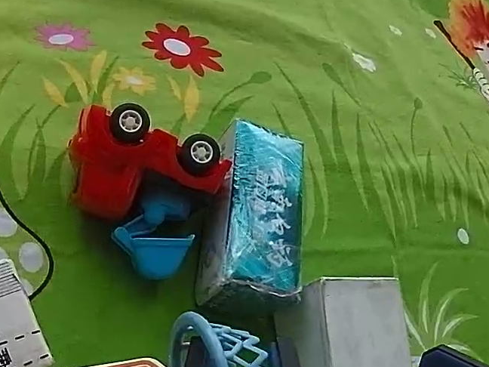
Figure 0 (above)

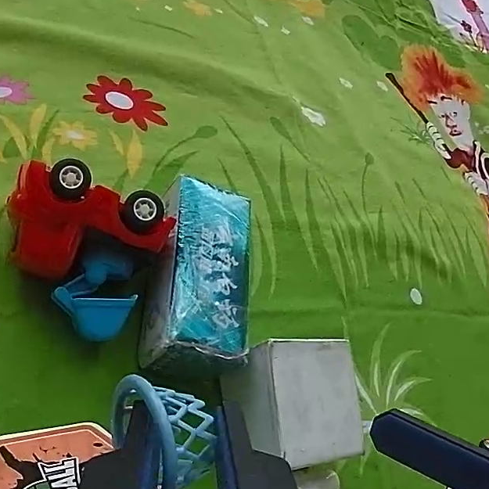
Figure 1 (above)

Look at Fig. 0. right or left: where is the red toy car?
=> left
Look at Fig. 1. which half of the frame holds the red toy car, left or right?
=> left
